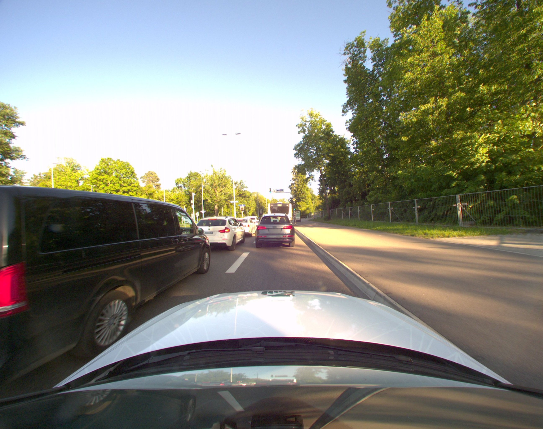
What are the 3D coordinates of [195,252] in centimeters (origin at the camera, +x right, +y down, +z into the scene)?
(-188, 91, 483)

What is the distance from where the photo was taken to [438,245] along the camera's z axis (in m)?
7.26

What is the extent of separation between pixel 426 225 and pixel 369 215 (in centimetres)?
1135

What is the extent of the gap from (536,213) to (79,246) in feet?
56.5

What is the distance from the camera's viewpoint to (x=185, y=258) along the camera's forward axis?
14.1 ft

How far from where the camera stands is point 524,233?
8.71 metres

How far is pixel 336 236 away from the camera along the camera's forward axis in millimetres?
11808

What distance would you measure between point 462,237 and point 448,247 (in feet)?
9.54

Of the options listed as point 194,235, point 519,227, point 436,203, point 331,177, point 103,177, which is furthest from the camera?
point 103,177

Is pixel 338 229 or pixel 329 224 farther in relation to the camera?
pixel 329 224

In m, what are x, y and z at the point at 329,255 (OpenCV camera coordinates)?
(1.84, 1.42, 6.93)

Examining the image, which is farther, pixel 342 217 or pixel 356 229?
pixel 342 217

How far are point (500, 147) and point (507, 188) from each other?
2.38 m

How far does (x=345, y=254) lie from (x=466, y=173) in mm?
11599

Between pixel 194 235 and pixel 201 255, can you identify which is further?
pixel 201 255

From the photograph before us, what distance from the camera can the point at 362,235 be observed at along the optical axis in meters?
11.6

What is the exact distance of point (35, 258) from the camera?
1.63 metres

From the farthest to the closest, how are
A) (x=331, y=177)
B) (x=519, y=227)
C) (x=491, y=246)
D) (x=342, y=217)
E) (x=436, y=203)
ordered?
1. (x=331, y=177)
2. (x=342, y=217)
3. (x=436, y=203)
4. (x=519, y=227)
5. (x=491, y=246)

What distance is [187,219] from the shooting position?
489 cm

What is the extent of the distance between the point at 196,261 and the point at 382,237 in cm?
921

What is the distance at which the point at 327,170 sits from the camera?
33753 millimetres

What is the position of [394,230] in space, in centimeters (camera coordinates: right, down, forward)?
(747, 104, 1273)

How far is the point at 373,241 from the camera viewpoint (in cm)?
908
